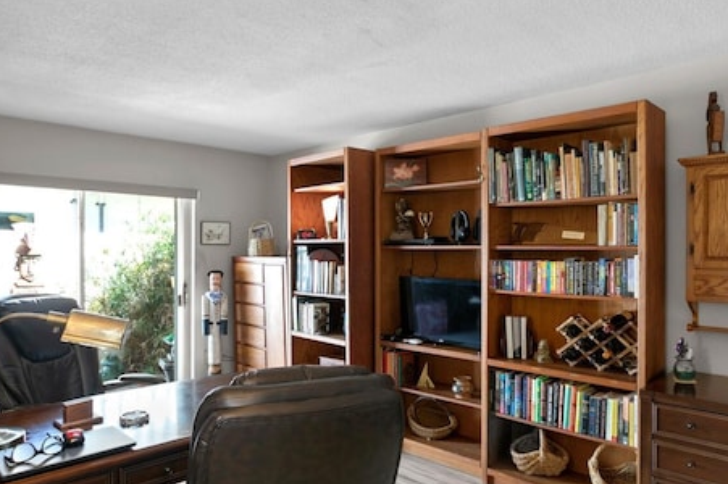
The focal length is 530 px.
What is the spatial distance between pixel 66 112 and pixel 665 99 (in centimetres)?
383

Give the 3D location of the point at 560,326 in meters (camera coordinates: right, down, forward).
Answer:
(1.18, 0.51, 3.11)

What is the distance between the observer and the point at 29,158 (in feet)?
13.4

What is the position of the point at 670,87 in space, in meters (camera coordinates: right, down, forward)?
(1.64, -0.83, 2.75)

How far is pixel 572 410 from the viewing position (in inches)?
113

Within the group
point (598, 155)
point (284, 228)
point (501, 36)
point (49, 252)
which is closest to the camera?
point (501, 36)

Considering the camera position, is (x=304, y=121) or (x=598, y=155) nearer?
(x=598, y=155)

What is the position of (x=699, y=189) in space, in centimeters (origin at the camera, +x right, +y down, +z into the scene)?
(165, -26, 251)

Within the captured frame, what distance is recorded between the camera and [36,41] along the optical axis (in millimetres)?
2506

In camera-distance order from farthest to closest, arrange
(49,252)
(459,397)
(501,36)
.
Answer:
(49,252), (459,397), (501,36)

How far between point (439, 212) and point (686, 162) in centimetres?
171

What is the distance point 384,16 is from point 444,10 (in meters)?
0.25

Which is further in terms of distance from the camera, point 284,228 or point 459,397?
point 284,228

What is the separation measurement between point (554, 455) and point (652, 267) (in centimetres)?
128

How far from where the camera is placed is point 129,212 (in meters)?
4.77

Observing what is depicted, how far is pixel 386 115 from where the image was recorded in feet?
12.6

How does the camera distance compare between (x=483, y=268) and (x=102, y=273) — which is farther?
(x=102, y=273)

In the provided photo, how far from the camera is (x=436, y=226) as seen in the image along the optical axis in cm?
390

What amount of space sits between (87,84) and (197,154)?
1.85 metres

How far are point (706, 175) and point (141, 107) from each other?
3419 mm

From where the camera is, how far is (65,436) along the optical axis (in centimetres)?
185

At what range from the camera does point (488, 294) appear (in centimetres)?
323

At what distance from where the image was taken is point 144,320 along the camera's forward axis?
16.1 ft
